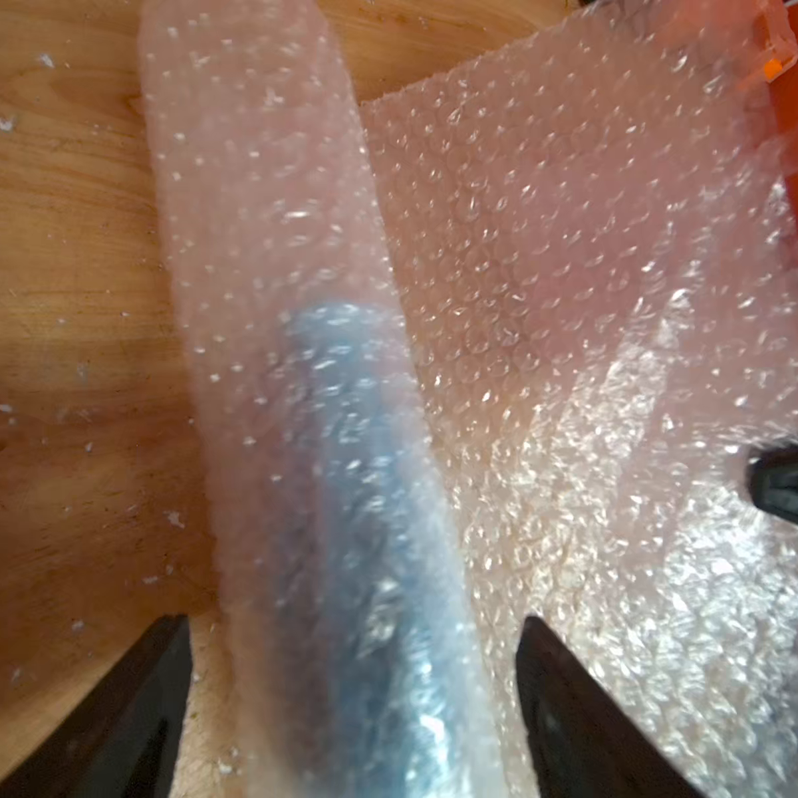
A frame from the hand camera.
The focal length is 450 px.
Operator: How should I move, left or right, to get my gripper in line with the bubble wrap sheet located at x=616, y=350?
Robot: Right.
Operator: find the forward offset of the bubble wrap sheet located at x=616, y=350 from the fingertips along the gripper's axis
Measure in centimeters. A rough figure will do. Write numbers in words.
Robot: Eight centimetres.
Operator: To have my jaws aim straight at the bubble wrap sheet located at x=616, y=350, which way in my camera view: up or down?
Robot: Up.
